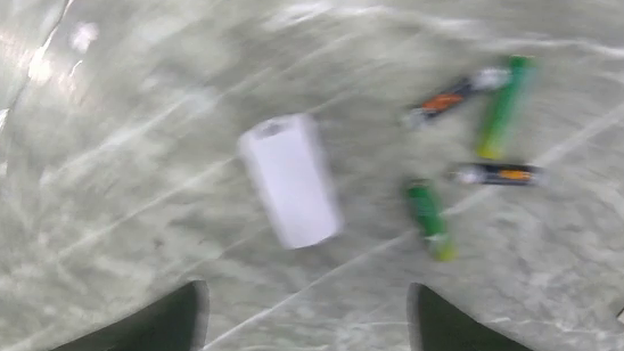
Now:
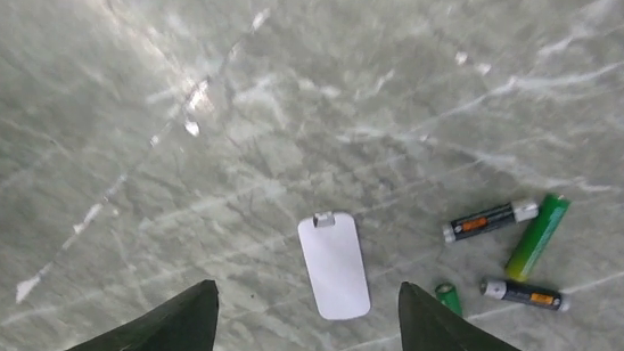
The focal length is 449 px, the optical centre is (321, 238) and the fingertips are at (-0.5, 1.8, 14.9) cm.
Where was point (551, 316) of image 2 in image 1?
[521, 193]
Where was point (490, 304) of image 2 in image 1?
[462, 193]
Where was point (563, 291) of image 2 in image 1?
[530, 163]
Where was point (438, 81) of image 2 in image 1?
out of view
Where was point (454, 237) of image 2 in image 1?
[417, 124]
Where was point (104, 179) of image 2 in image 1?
out of view
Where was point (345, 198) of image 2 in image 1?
[290, 99]
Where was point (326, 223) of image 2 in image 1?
[271, 134]
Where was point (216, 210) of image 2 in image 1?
[142, 139]
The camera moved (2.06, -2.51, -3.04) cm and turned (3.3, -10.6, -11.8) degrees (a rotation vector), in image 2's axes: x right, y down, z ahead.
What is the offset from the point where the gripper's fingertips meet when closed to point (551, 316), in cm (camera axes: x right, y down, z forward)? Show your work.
In image 1: (521, 193)
Lens distortion: small
Without the rotation = (521, 193) rotated by (-3.3, 10.6, 11.8) degrees = (633, 271)
Parallax in x = 633 − 551 = 82 px
Pixels from centre = 633 − 321 = 312 px
Depth = (focal length × move right − pixels from centre × move ahead) ÷ parallax = (449 × 2.06 − 312 × (-3.04)) ÷ 82 = (924.94 − (-948.48)) ÷ 82 = 1873.42 ÷ 82 = 22.8 cm
Right of the camera = (x − centre x) × depth ÷ focal length = (551 − 321) × 22.8 ÷ 449 = 11.7 cm
Down from the camera = (y − centre y) × depth ÷ focal length = (316 − 238) × 22.8 ÷ 449 = 4.0 cm
Offset = (right, down, depth) − fingertips = (11.7, 4.0, 22.8) − (-0.5, 1.8, 14.9) = (12.2, 2.2, 7.9) cm
Between the fingers? no
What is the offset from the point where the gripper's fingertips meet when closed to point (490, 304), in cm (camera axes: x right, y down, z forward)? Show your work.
In image 1: (462, 193)
Lens distortion: small
Without the rotation = (462, 193) rotated by (-3.3, 10.6, 11.8) degrees = (563, 257)
Parallax in x = 563 − 490 = 73 px
Pixels from centre = 563 − 321 = 242 px
Depth = (focal length × move right − pixels from centre × move ahead) ÷ parallax = (449 × 2.06 − 242 × (-3.04)) ÷ 73 = (924.94 − (-735.68)) ÷ 73 = 1660.62 ÷ 73 = 22.7 cm
Right of the camera = (x − centre x) × depth ÷ focal length = (490 − 321) × 22.7 ÷ 449 = 8.5 cm
Down from the camera = (y − centre y) × depth ÷ focal length = (304 − 238) × 22.7 ÷ 449 = 3.3 cm
Offset = (right, down, depth) − fingertips = (8.5, 3.3, 22.7) − (-0.5, 1.8, 14.9) = (9.0, 1.5, 7.8) cm
Between the fingers? no
